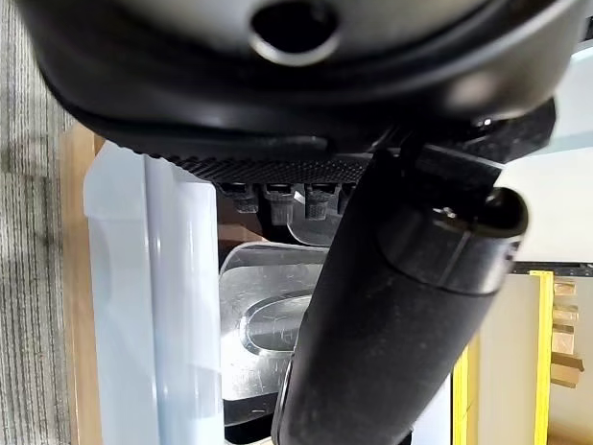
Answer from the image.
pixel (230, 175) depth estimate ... 9.7 cm.
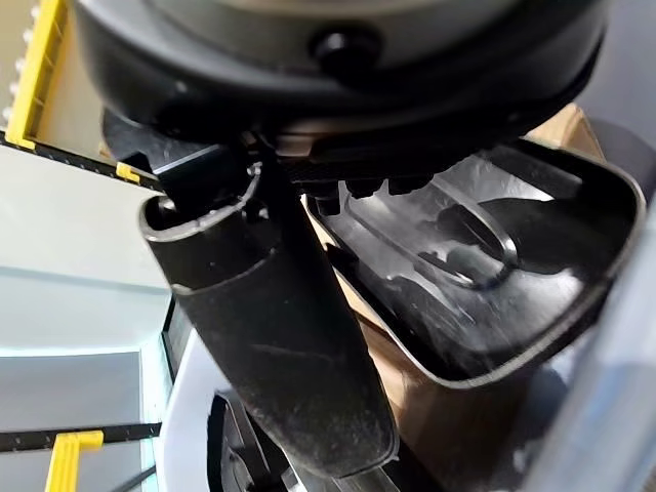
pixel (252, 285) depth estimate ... 6.8 cm.
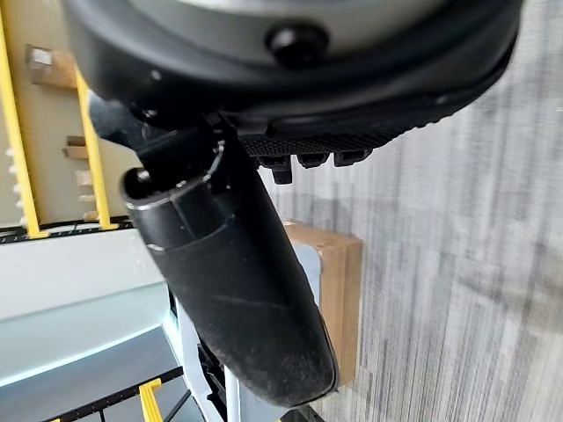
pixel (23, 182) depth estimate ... 143.3 cm.
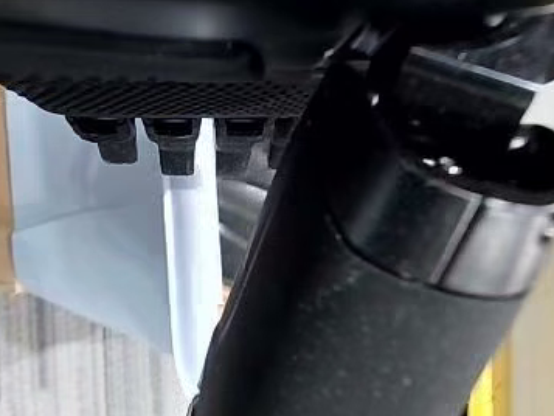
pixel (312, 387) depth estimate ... 9.4 cm.
